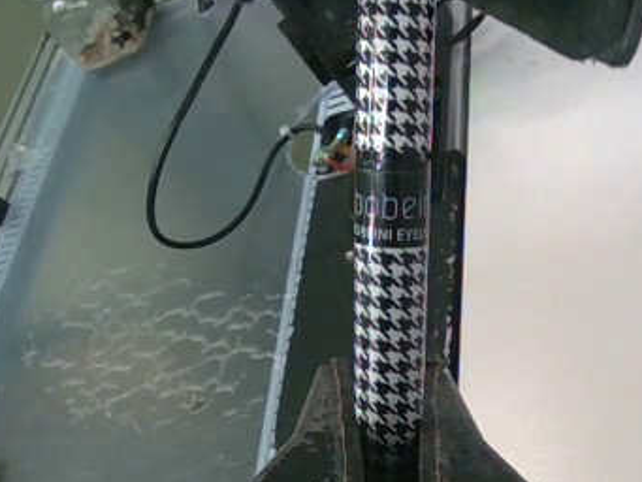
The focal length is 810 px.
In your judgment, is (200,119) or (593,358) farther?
(200,119)

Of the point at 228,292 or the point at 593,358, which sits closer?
the point at 593,358

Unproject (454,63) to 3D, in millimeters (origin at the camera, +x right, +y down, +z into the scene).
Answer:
(104, -135, 623)

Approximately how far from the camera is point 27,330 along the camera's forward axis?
0.72 meters

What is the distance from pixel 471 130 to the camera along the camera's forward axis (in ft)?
1.89

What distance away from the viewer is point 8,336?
0.73 metres

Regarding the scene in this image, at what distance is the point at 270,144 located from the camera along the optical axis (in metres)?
0.69

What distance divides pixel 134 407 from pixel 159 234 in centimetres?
16.1

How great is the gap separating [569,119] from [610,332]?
168 mm

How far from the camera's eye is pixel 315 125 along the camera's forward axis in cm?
66.8

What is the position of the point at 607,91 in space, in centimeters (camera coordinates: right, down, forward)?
(19.0, -9.9, 52.7)

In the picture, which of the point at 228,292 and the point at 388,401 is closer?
the point at 388,401

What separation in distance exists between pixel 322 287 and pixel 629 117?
0.756 feet

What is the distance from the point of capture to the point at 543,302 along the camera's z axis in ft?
1.52

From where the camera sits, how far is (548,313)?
45.7cm

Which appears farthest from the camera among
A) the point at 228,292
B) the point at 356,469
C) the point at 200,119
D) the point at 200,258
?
the point at 200,119

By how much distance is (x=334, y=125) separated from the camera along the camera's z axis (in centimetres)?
65.5

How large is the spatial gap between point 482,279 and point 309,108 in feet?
0.84

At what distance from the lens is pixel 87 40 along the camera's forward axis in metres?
0.92

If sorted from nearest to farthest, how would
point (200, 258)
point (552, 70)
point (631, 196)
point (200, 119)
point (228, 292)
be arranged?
point (631, 196)
point (552, 70)
point (228, 292)
point (200, 258)
point (200, 119)

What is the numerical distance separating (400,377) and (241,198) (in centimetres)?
56.7

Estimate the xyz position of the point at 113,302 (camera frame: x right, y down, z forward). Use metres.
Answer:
(-0.166, 0.051, 0.681)

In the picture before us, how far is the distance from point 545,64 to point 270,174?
23.1cm
